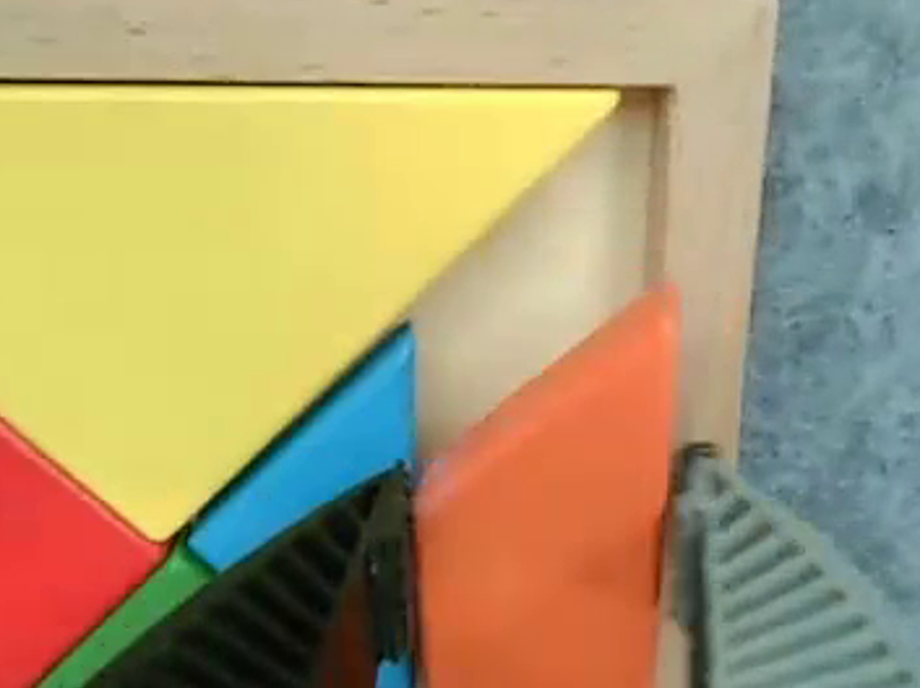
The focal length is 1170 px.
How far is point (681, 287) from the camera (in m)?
0.122
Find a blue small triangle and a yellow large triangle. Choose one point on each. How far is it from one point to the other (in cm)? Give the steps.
Blue small triangle: pixel (358, 431), depth ≈ 12.5 cm
Yellow large triangle: pixel (142, 267), depth ≈ 11.8 cm
Difference across the image ≈ 2.7 cm
Depth difference = 12.5 - 11.8 = 0.7 cm
Distance = sqrt(difference across the image^2 + depth difference^2) = sqrt(2.7^2 + 0.7^2) = 2.8 cm
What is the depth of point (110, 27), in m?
0.111
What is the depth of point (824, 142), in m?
0.125
